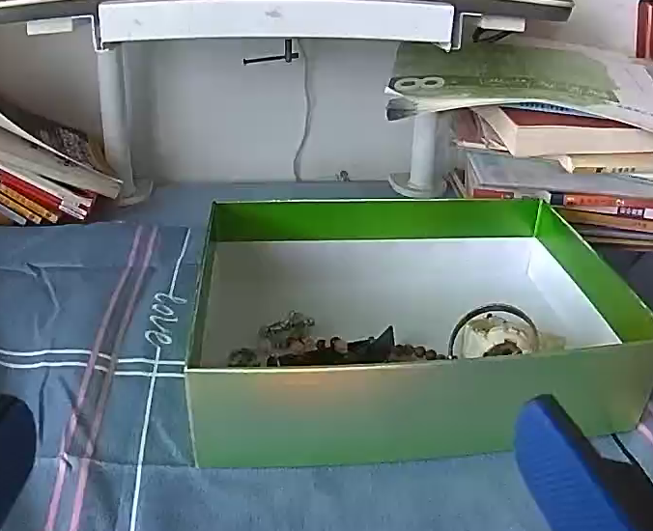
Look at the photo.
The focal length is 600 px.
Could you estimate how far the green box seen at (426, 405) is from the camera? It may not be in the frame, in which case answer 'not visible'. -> 0.30m
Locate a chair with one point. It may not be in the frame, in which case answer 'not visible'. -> not visible
